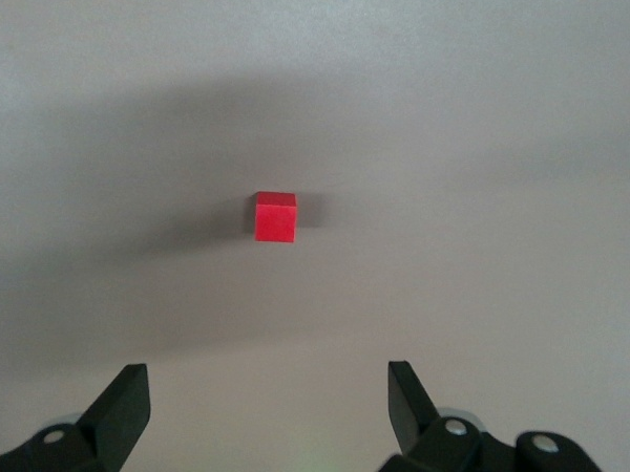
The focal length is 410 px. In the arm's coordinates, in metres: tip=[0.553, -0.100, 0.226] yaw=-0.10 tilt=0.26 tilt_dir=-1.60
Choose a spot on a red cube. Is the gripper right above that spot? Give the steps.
Red cube: pixel (276, 216)
Spot straight below the gripper: (276, 205)
Error right in the picture ≈ 0.001 m
Error up in the picture ≈ -0.009 m
Picture right, in the arm's axes = (cos(yaw), sin(yaw)) = (cos(-0.10), sin(-0.10)) = (0.995, -0.100)
Picture up, in the arm's axes = (-sin(yaw), cos(yaw)) = (0.100, 0.995)
Move = error right × picture right + error up × picture up = 0.001 × (0.995, -0.100) + (-0.009) × (0.100, 0.995) = (0.000, -0.009) m
Goal = tip + move = (0.553, -0.100) + (0.000, -0.009) = (0.553, -0.109) m
Distance to move = √(0.000² + (-0.009)²) = 0.009 m
Lined up (within 0.02 m)? 0.009 < 0.02, so yes
